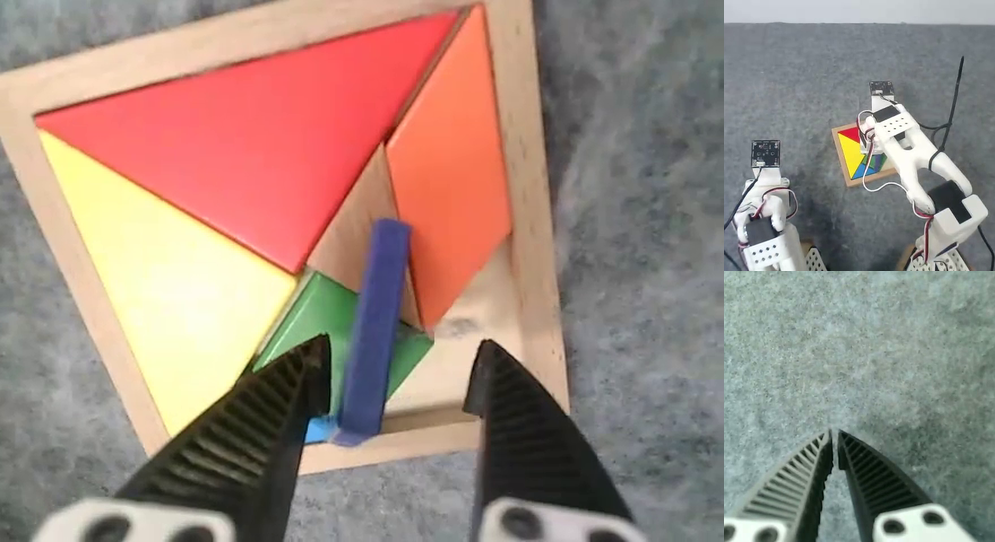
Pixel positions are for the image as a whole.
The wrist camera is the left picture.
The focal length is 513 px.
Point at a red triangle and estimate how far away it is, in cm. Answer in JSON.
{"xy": [248, 148], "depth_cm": 11.6}
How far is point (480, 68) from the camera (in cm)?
10.7
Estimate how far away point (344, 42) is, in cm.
10.8
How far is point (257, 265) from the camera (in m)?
0.13
